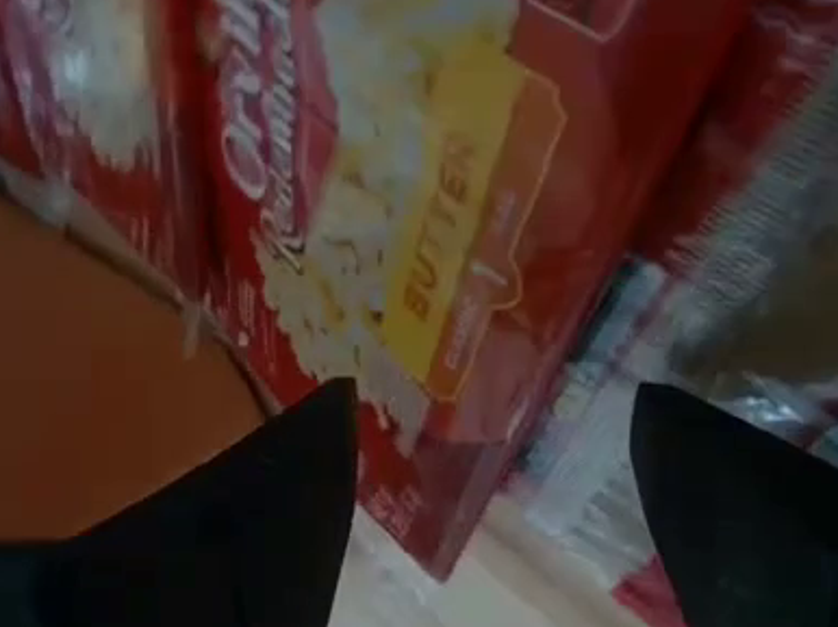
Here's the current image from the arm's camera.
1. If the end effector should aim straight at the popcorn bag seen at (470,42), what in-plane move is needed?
Pointing the fingers straight at the popcorn bag seen at (470,42) calls for a shift of 6 mm left and 54 mm up.
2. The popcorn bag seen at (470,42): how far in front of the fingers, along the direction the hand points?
The axial distance from the jaws to the popcorn bag seen at (470,42) is 8 mm.
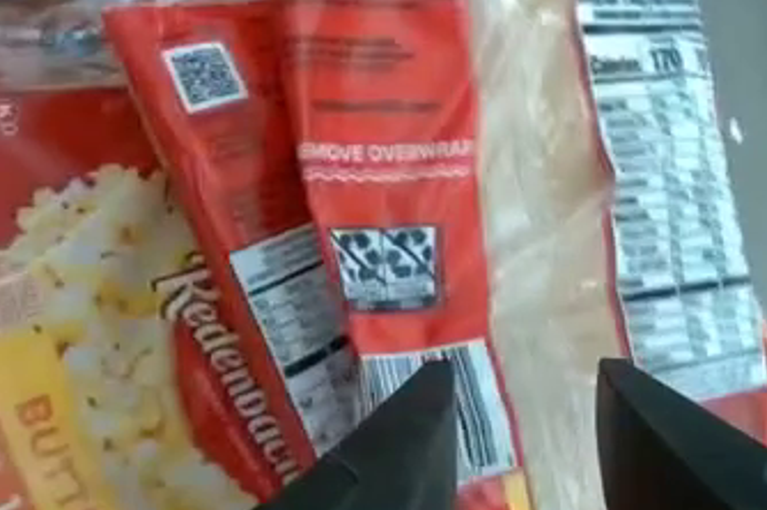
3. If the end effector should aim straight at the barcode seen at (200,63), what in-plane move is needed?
Pointing the fingers straight at the barcode seen at (200,63) calls for a shift of 66 mm left and 39 mm up.
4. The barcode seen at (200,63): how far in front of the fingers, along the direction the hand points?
The axial distance from the jaws to the barcode seen at (200,63) is 63 mm.
